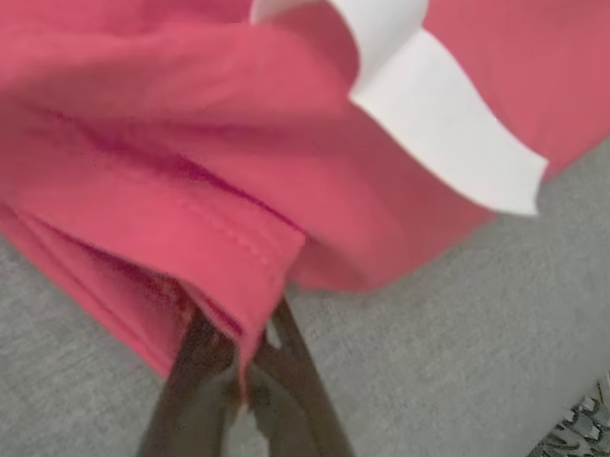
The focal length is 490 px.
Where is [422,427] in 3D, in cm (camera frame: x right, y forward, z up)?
(3.5, 15.0, -6.0)

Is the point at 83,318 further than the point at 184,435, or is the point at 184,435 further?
the point at 83,318

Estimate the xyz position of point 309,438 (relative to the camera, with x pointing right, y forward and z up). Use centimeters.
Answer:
(0.1, 6.7, -2.9)

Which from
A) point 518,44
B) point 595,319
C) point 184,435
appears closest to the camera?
point 184,435

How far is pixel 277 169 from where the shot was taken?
91 mm

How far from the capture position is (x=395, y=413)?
0.464 ft

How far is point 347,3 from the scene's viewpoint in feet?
0.238

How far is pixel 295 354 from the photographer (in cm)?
8.1

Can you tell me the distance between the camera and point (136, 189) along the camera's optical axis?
0.274 feet

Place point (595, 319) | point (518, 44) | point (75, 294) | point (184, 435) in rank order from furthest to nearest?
point (595, 319) → point (518, 44) → point (75, 294) → point (184, 435)

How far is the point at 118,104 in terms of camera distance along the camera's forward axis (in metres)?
0.073

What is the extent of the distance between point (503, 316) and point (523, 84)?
0.240 ft

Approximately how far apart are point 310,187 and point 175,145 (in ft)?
0.088

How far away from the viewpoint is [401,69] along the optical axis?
0.085 metres

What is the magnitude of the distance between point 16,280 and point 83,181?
2.3cm

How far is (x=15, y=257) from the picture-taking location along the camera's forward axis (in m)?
0.083

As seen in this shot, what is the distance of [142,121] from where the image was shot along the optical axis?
0.262 ft

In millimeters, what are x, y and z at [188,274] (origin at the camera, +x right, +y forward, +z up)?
(-19, 79, -8)

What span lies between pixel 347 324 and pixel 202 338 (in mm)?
56

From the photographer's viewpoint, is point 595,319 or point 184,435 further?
point 595,319

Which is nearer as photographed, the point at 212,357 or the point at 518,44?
the point at 212,357

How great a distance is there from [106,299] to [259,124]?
4.3 centimetres
